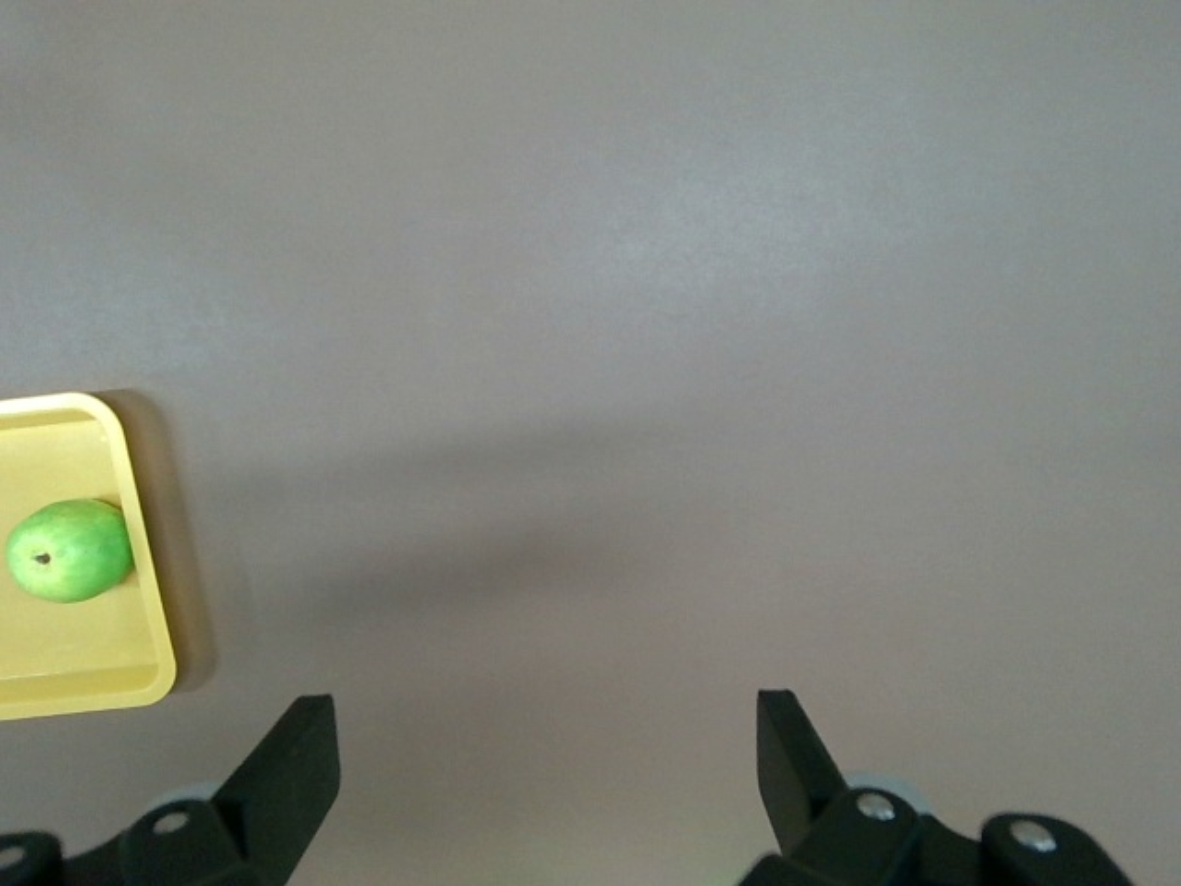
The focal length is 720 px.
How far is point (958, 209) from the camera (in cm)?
52.7
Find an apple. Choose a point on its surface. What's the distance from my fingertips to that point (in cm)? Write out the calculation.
Where the fingertips would meet: at (547, 706), depth ≈ 16.4 cm
Apple: at (69, 550), depth ≈ 53.0 cm
Ahead = object depth − fingertip depth = 53.0 − 16.4 = 36.6 cm
Right of the fingertips ≈ -38.3 cm
Down from the fingertips ≈ 1.9 cm
Straight-line distance = √(ahead² + right² + down²) = √(36.6² + (-38.3)² + 1.9²) = 53.0 cm
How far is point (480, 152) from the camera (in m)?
0.534
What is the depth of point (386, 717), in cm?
61.7
